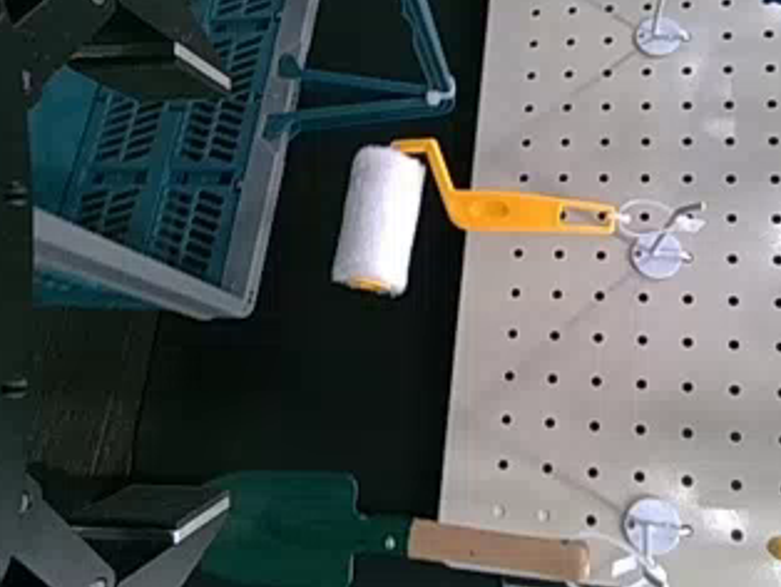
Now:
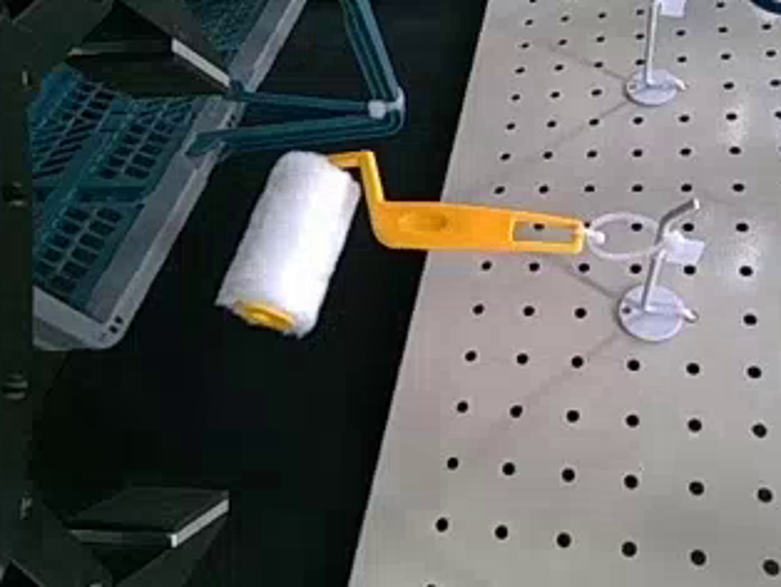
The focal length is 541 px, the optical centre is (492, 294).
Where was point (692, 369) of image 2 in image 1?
[687, 299]
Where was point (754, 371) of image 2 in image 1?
[733, 300]
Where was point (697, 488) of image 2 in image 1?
[688, 387]
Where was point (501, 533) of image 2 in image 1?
[550, 423]
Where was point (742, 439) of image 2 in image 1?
[721, 351]
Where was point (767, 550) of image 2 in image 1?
[734, 426]
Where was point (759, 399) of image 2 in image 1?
[735, 321]
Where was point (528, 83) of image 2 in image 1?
[544, 27]
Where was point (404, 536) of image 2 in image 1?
[479, 429]
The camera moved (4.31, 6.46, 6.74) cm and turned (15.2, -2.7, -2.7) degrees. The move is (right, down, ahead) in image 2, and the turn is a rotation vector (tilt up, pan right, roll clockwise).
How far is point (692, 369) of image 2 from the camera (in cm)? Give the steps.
Same point in image 1: (687, 299)
Lens distortion: small
With the camera's turn undone = (687, 299) rotated by (-15.2, 2.7, 2.7) degrees = (721, 458)
Parallax in y = 458 - 369 = 89 px
Pixels from centre = 458 - 294 = 164 px
Depth = (focal length * move down - pixels from centre * move ahead) / parallax = (541 * 6.46 - 164 * 6.74) / 89 = (3494.86 - 1105.36) / 89 = 2389.5 / 89 = 26.8 cm
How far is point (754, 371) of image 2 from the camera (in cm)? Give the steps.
Same point in image 1: (733, 300)
Lens distortion: small
With the camera's turn undone = (733, 300) rotated by (-15.2, 2.7, 2.7) degrees = (771, 462)
Parallax in y = 462 - 371 = 91 px
Pixels from centre = 462 - 294 = 168 px
Depth = (focal length * move down - pixels from centre * move ahead) / parallax = (541 * 6.46 - 168 * 6.74) / 91 = (3494.86 - 1132.32) / 91 = 2362.54 / 91 = 26.0 cm
